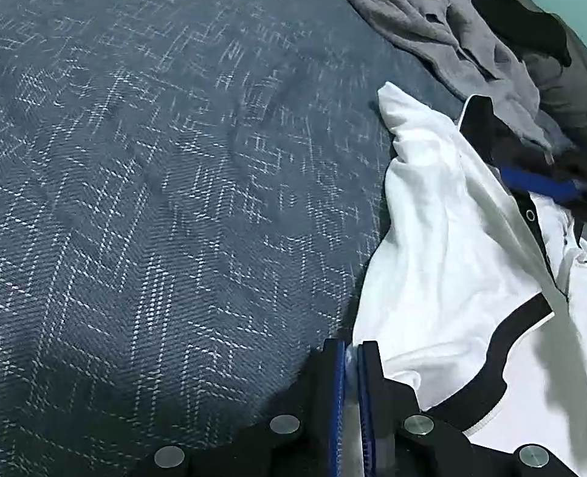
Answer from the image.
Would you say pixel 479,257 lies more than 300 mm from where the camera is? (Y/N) N
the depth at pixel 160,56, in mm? 162 mm
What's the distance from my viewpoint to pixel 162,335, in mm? 106 mm
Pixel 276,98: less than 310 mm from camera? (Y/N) Y
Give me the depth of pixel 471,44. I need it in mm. 451 mm
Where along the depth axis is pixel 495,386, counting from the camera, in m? 0.147 m
